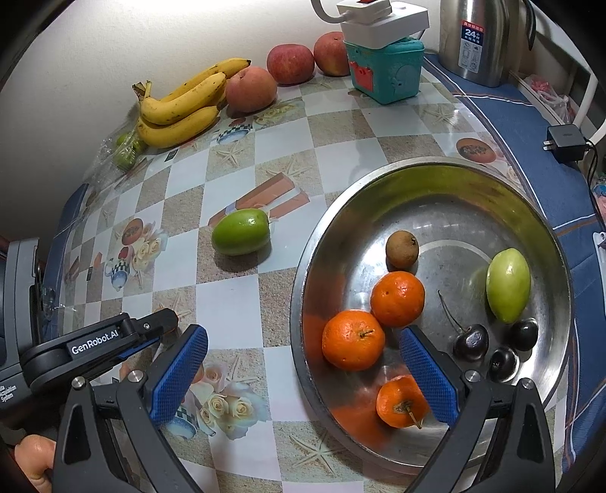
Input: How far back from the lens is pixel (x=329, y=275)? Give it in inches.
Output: Approximately 6.3in
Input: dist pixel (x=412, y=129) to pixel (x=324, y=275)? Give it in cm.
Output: Approximately 19.3cm
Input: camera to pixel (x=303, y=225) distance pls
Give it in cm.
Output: Approximately 19.6cm
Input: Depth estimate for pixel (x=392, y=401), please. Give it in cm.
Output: Approximately 11.3cm
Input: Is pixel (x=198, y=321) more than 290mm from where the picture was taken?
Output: No
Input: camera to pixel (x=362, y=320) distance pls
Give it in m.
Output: Approximately 0.132m
